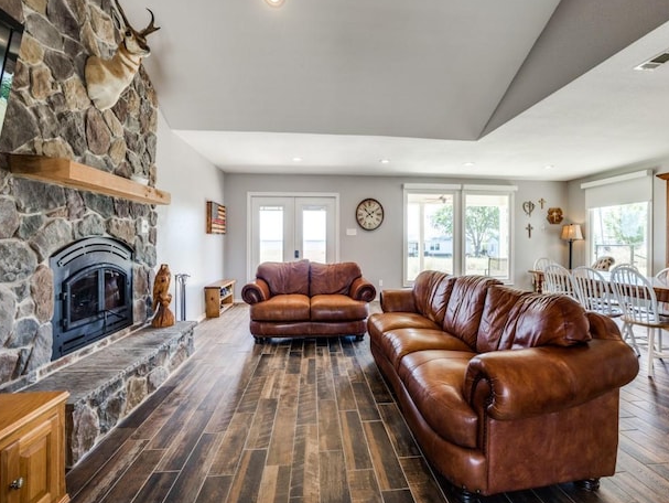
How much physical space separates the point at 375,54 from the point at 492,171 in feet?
12.4

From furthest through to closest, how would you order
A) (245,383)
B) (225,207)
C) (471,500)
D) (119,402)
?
(225,207)
(245,383)
(119,402)
(471,500)

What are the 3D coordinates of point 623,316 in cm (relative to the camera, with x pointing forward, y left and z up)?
(311, -285, -64)

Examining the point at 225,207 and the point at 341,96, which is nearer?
the point at 341,96

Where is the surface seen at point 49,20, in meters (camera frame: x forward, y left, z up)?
(2.02, 1.79, 1.45)

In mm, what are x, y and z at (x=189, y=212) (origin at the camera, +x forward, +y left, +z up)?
(4301, 1951, 527)

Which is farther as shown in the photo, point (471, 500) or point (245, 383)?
point (245, 383)

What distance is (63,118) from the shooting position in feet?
6.97

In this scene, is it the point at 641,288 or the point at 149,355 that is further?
the point at 641,288

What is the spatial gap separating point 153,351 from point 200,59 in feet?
8.88

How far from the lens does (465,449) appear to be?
1.41 metres

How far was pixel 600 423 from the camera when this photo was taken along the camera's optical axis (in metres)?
1.47

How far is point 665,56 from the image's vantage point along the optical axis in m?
2.25

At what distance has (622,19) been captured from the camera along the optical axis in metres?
2.15

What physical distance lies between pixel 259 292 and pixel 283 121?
6.59ft

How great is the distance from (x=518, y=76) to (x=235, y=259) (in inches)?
204

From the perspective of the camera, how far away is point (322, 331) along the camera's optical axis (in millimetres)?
3701

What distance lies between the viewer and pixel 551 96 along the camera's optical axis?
9.35ft

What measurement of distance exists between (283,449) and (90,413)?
1.12 metres

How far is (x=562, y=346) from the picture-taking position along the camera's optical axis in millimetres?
1502

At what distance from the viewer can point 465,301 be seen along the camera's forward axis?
247 centimetres

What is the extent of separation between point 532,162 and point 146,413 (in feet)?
19.6

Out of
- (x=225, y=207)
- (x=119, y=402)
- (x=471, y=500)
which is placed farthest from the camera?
(x=225, y=207)
